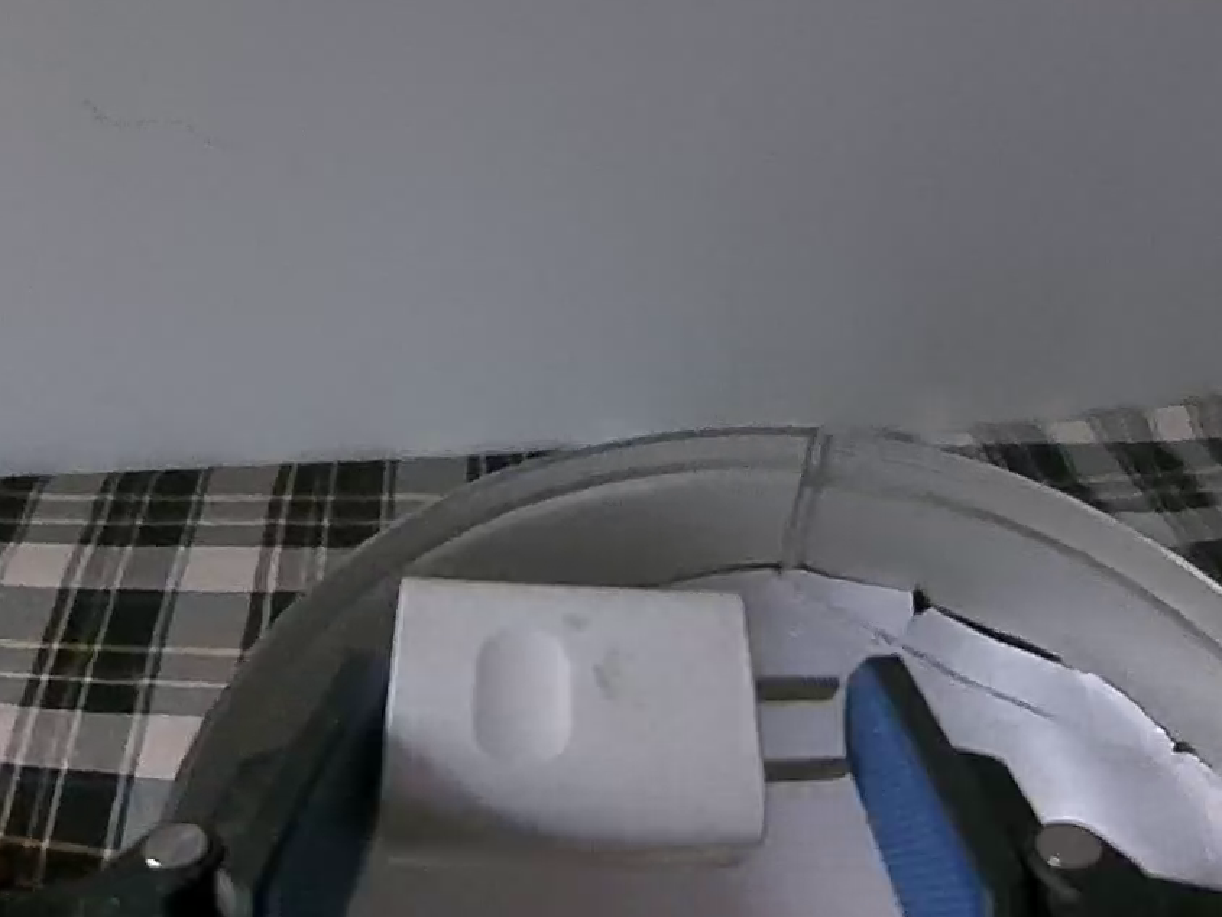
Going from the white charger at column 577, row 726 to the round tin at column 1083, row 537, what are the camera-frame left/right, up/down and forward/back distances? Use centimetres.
13.3cm right, 0.9cm up, 11.7cm forward.

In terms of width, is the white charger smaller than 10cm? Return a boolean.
True

